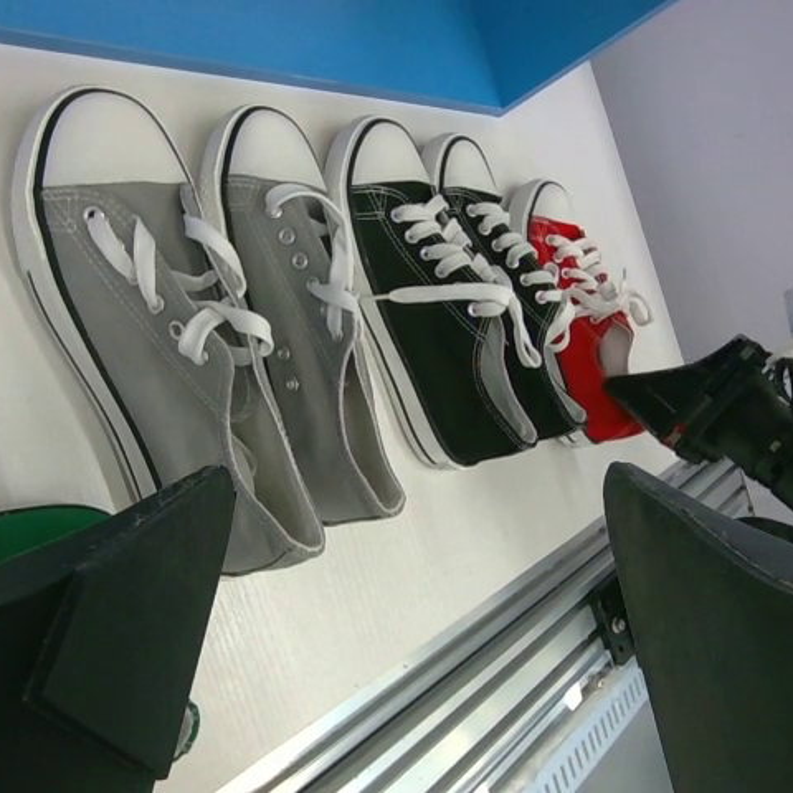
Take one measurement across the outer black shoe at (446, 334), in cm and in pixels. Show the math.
Physical size ≈ 24.4 cm
Edge pixels: (389, 119), (479, 459)
Size in pixels = √((479 − 389)² + (459 − 119)²) = 352 px
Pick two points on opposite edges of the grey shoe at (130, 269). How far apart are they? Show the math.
Physical size ≈ 23.8 cm
Edge pixels: (48, 106), (278, 565)
Size in pixels = √((278 − 48)² + (565 − 106)²) = 513 px
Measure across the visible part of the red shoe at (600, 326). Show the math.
Physical size ≈ 24.0 cm
Edge pixels: (551, 182), (637, 434)
Size in pixels = √((637 − 551)² + (434 − 182)²) = 266 px
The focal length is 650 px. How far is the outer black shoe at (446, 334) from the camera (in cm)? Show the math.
Distance = focal length × physical size / size in pixels = 650 × 24.4 / 352 = 45.1 cm
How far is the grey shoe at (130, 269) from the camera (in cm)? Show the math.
Distance = focal length × physical size / size in pixels = 650 × 23.8 / 513 = 30.2 cm
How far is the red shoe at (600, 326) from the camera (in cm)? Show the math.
Distance = focal length × physical size / size in pixels = 650 × 24.0 / 266 = 58.6 cm
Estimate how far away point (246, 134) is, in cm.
36.4
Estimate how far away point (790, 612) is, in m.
0.069
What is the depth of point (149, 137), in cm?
31.7
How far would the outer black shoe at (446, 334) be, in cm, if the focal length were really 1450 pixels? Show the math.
Distance = focal length × physical size / size in pixels = 1450 × 24.4 / 352 = 100.5 cm
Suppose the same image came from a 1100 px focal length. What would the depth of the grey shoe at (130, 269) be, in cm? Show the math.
Distance = focal length × physical size / size in pixels = 1100 × 23.8 / 513 = 51.0 cm
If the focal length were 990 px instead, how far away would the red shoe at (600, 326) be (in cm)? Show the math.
Distance = focal length × physical size / size in pixels = 990 × 24.0 / 266 = 89.3 cm
